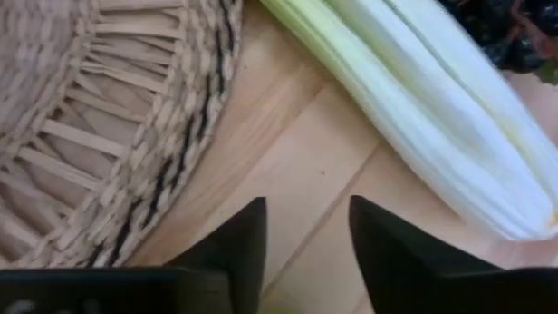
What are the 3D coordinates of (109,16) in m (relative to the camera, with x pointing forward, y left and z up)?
(0.142, 0.083, 0.068)

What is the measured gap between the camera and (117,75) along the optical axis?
0.139 meters

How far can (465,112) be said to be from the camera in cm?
13.5

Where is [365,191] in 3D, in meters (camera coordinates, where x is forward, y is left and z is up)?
(0.161, -0.047, -0.019)

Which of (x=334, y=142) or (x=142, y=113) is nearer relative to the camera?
(x=142, y=113)

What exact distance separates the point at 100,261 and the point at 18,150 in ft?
0.196

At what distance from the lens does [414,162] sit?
5.81 inches

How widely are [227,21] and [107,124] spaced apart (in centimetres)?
7.8

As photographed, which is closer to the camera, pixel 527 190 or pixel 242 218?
pixel 242 218

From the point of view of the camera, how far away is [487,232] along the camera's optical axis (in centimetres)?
15.0

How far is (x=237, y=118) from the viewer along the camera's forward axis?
15.2 cm

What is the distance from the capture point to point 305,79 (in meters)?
0.161

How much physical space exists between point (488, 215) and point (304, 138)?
0.098 m

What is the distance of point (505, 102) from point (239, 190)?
0.133 m

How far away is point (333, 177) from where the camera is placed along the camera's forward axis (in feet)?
0.518

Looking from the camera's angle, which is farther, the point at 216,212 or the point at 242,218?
the point at 216,212

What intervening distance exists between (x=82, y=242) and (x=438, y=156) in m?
0.167

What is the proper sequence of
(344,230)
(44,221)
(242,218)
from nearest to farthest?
(242,218)
(44,221)
(344,230)

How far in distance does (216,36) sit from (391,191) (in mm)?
125

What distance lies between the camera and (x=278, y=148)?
154 mm

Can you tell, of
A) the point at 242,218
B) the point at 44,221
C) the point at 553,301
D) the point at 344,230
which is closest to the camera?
the point at 553,301

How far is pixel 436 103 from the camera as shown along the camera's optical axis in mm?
137

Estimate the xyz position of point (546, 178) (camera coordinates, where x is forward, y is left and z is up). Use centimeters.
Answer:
(13.3, -12.3, -1.0)
